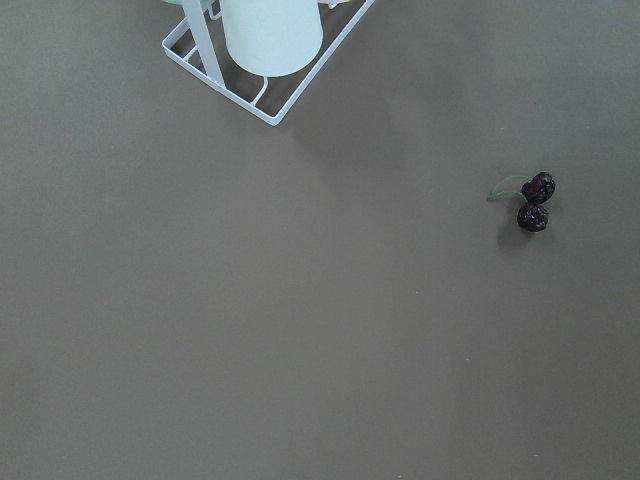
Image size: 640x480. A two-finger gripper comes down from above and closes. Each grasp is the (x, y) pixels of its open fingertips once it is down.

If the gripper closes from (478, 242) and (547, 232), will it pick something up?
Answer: No

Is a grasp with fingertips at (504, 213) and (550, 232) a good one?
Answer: Yes

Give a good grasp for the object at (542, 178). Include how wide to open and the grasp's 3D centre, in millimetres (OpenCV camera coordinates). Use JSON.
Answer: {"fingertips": [[506, 197], [555, 212]], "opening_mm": 46, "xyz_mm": [188, -34, 417]}

